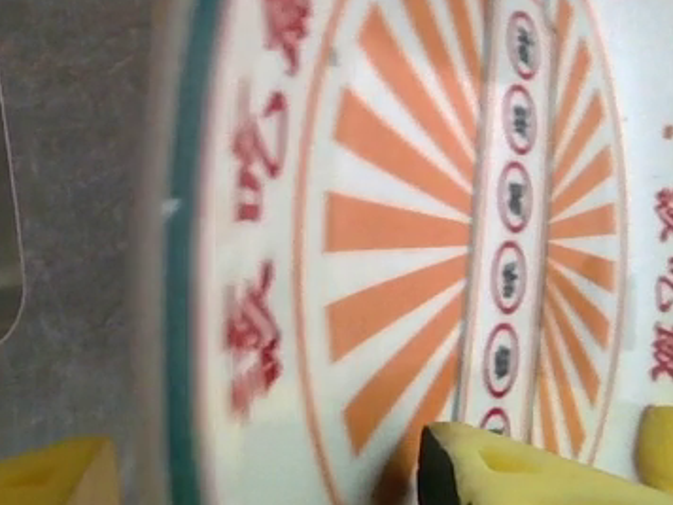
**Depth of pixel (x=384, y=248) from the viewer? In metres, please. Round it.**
About 0.09 m

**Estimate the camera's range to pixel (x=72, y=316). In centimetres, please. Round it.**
About 53 cm

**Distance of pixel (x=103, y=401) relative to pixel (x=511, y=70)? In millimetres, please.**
About 522 mm

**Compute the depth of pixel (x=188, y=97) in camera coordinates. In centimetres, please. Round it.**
About 5 cm

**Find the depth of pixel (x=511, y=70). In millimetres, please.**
About 119 mm

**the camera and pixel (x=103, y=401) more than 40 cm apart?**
Yes

